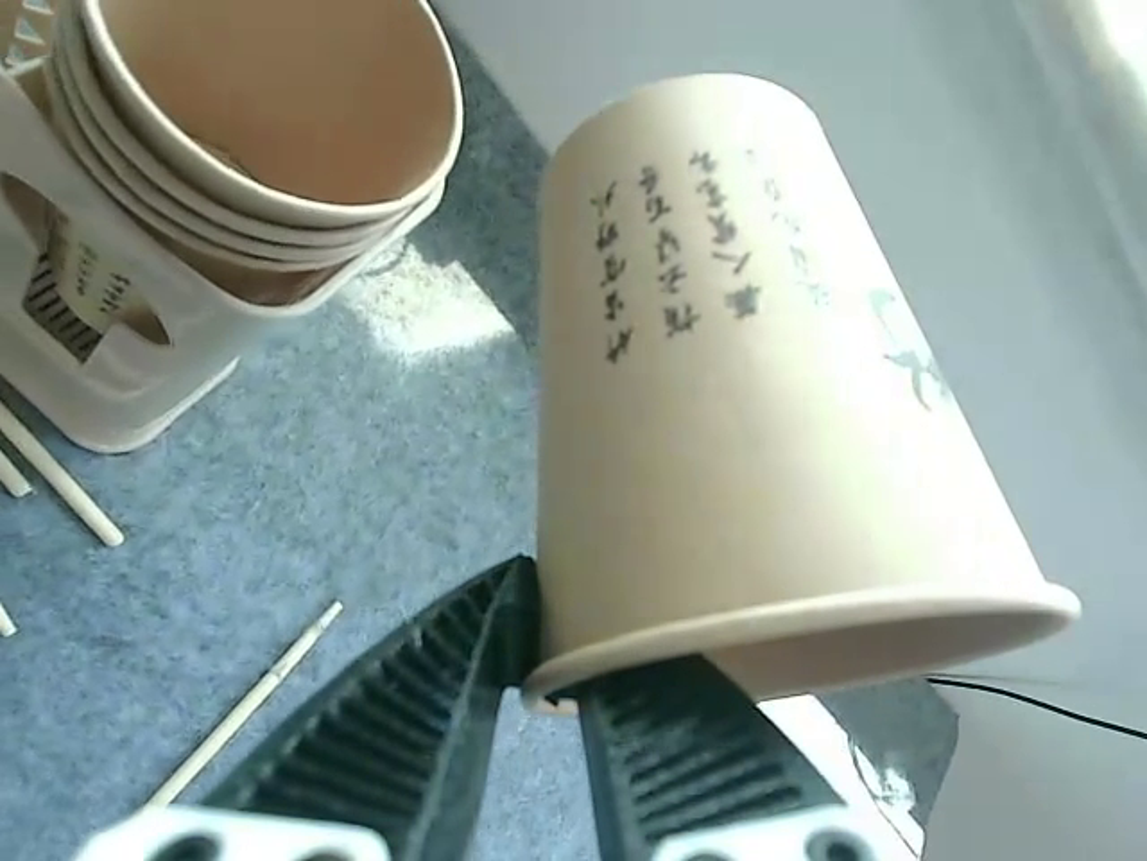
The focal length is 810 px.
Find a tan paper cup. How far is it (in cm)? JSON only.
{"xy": [305, 112], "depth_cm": 20.4}
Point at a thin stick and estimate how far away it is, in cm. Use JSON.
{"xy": [305, 644], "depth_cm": 31.2}
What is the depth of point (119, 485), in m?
0.285
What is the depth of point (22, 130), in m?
0.158
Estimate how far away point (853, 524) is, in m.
0.091
